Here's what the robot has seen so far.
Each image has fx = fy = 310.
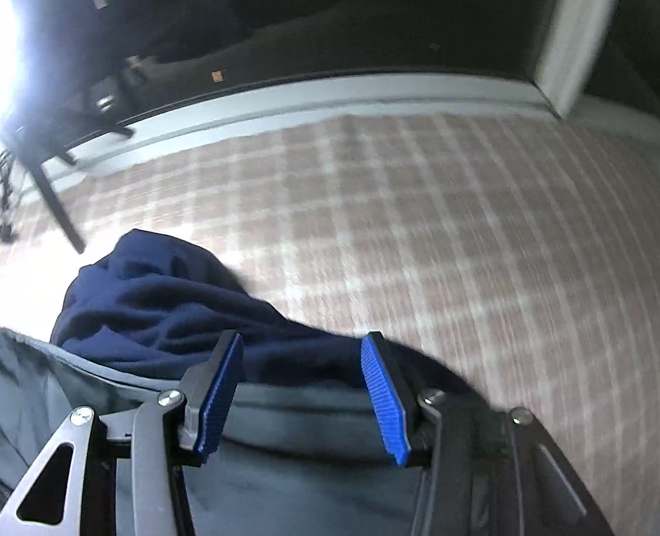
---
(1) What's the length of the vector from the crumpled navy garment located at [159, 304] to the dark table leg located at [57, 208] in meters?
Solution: Looks like 0.212 meters.
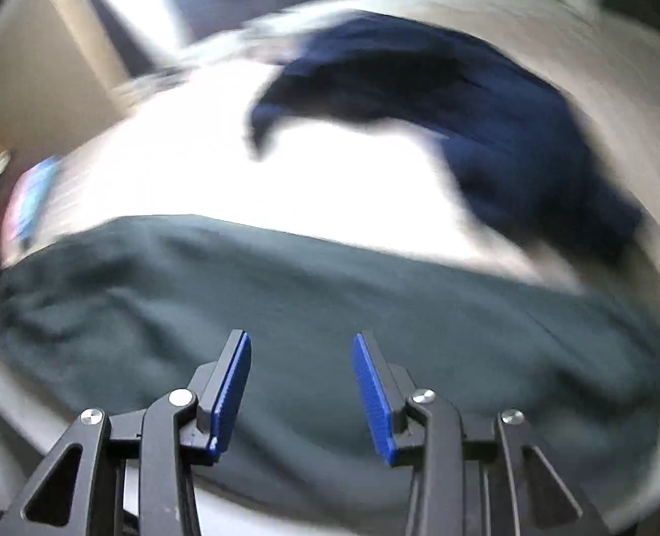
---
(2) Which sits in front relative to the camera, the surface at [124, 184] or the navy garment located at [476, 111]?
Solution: The navy garment located at [476, 111] is closer.
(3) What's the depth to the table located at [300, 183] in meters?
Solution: About 0.287 meters from the camera.
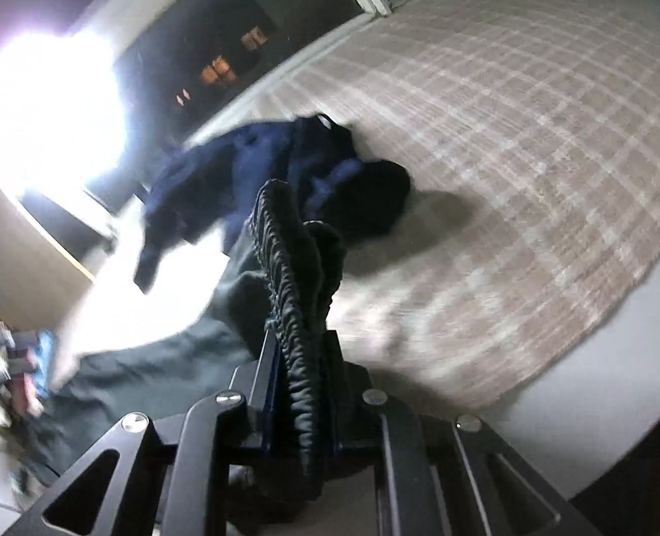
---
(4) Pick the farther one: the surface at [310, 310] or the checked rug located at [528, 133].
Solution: The checked rug located at [528, 133] is the more distant one.
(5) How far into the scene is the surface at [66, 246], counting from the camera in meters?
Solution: Looks like 0.628 meters.
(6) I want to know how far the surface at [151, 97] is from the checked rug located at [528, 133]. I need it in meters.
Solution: It comes to 0.670 meters.
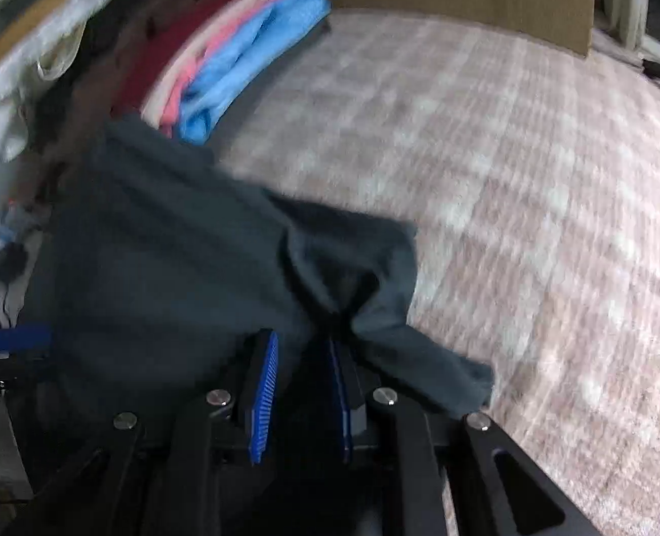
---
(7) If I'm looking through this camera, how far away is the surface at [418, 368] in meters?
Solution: Estimated at 0.101 meters.
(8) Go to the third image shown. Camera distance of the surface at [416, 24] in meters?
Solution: Its depth is about 0.410 meters.
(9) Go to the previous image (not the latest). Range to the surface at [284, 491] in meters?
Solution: Maybe 0.079 meters.
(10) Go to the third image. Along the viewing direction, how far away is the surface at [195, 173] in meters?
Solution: I'd estimate 0.362 meters.
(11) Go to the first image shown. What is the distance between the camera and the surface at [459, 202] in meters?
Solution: 0.265 meters from the camera.
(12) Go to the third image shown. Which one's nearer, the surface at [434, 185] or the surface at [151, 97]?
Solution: Going with the surface at [434, 185].
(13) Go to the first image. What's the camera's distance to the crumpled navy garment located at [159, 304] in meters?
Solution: Looks like 0.153 meters.
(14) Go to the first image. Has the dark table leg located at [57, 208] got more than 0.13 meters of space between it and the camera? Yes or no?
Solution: yes
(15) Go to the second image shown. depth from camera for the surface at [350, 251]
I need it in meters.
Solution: Somewhere near 0.246 meters.
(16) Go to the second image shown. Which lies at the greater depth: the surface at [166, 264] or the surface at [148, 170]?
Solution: The surface at [148, 170] lies farther out.
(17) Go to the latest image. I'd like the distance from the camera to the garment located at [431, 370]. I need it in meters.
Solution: Roughly 0.101 meters from the viewpoint.
